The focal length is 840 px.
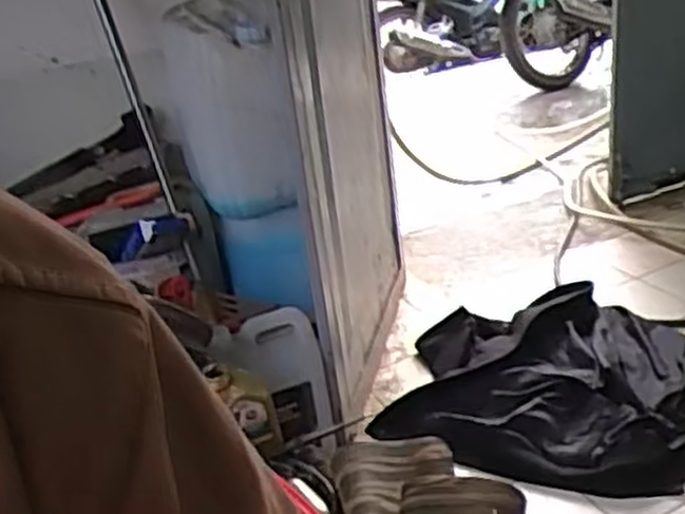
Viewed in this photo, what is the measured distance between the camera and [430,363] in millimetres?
1699

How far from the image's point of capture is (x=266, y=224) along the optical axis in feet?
5.352

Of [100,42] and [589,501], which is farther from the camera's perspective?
[100,42]

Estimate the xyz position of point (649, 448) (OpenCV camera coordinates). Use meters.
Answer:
(0.509, 0.317, 1.356)

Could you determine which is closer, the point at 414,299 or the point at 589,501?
the point at 589,501

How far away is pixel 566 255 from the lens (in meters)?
2.101

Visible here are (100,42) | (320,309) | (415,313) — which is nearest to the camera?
(320,309)

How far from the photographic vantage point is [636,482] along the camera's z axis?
51.78 inches

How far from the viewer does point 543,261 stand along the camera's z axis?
2.121 meters

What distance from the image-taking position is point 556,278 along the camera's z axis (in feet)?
6.724

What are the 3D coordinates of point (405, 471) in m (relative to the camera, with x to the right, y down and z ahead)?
(0.093, 0.313, 1.216)

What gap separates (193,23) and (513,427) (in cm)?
92.3

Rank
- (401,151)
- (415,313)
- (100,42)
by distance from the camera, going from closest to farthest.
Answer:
(100,42) < (415,313) < (401,151)

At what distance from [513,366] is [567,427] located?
0.178 m

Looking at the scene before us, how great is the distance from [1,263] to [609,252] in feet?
6.603

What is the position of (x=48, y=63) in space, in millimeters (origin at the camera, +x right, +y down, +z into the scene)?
(-576, -379, 1680)

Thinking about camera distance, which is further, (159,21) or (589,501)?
(159,21)

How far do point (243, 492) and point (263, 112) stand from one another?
129.3 cm

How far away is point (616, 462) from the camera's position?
1.333m

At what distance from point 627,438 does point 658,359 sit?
0.271 metres

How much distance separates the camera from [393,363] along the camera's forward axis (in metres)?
1.748

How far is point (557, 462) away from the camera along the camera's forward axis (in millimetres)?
1369

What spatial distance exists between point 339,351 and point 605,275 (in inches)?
31.90
